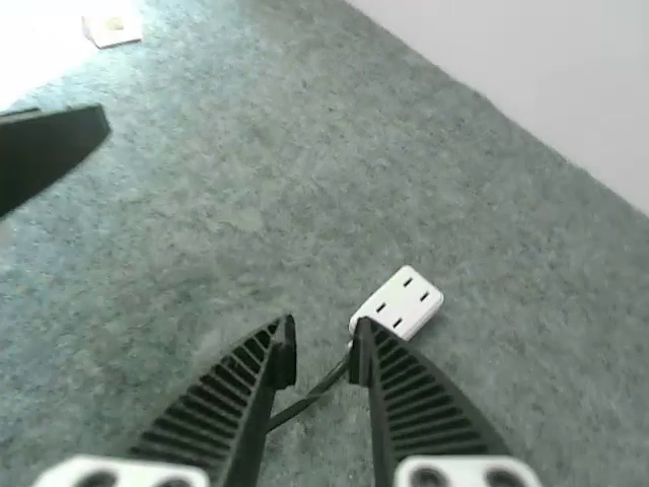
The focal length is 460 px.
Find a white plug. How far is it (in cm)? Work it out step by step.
Pixel: (407, 301)
Edges: (375, 291), (415, 332)
Size in pixels = √((415 − 375)² + (332 − 291)²) = 57 px
Physical size ≈ 3.1 cm
Depth = focal length × physical size ÷ size in pixels = 460 × 3.1 ÷ 57 = 25.0 cm
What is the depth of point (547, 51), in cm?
35.0
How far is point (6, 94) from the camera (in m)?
0.326
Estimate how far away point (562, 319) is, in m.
0.294
